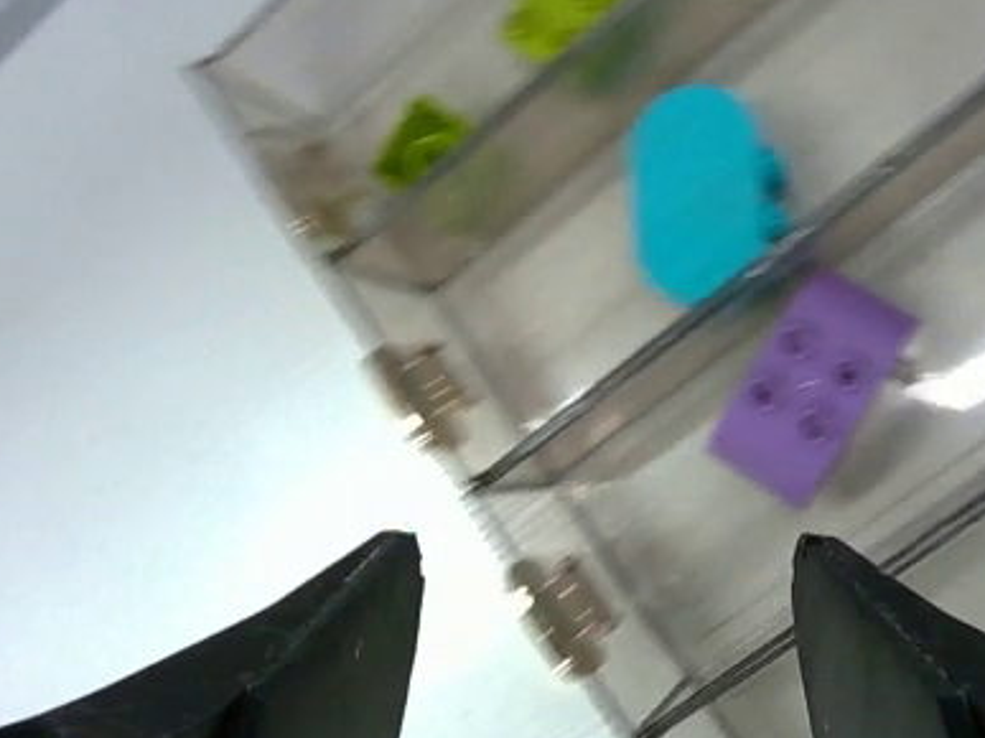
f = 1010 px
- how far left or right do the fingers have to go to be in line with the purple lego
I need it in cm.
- 5.8 cm right.
